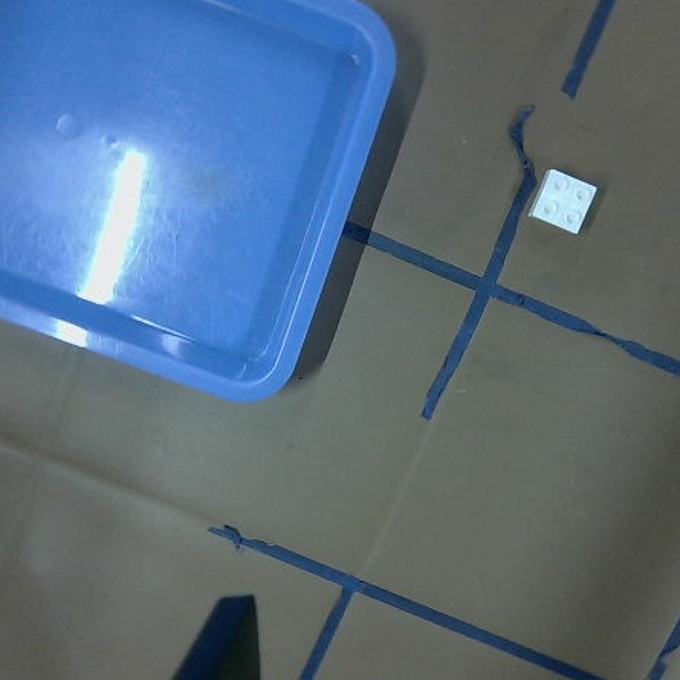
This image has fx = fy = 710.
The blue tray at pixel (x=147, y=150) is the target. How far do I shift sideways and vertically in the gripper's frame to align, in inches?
7.6 in left, 6.4 in up

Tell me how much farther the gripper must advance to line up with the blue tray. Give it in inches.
12.9 in

